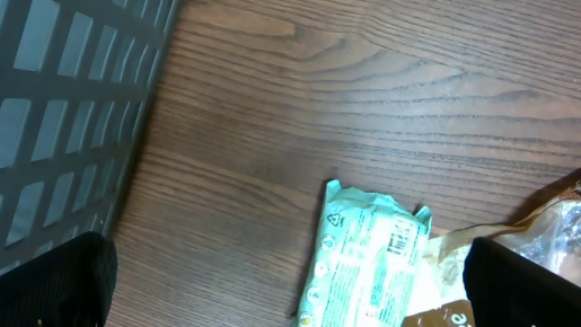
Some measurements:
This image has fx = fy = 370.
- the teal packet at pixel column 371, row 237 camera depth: 25.7 cm
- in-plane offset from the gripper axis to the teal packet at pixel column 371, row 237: 6.2 cm right and 11.2 cm down
